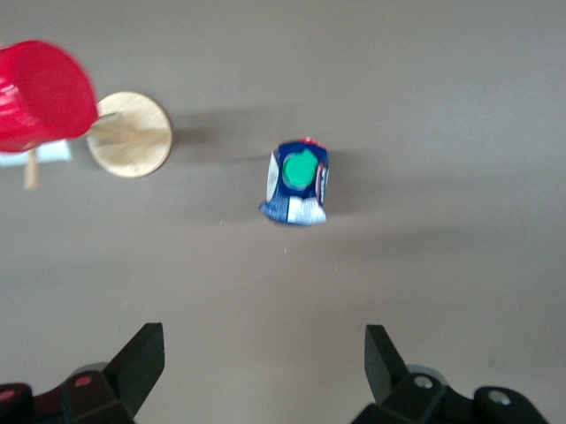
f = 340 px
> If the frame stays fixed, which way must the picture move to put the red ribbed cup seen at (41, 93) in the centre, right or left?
right
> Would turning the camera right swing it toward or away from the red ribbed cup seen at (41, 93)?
away from
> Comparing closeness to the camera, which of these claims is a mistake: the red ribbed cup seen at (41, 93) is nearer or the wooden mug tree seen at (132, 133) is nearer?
the wooden mug tree is nearer
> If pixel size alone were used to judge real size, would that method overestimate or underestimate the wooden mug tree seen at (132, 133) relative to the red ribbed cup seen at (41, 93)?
underestimate
